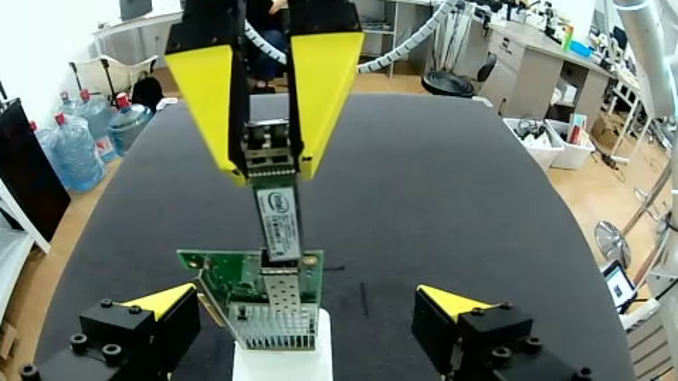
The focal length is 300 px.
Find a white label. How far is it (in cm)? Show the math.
Pixel: (277, 203)
Opposite edges: (262, 226), (296, 221)
Apparent span = √((296 - 262)² + (226 - 221)²) = 34 px
True span ≈ 1.3 cm
Depth = focal length · true span / apparent span = 300 · 1.3 / 34 = 11.5 cm
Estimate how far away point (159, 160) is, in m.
0.416
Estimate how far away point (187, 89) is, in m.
0.109
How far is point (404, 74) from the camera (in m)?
2.594
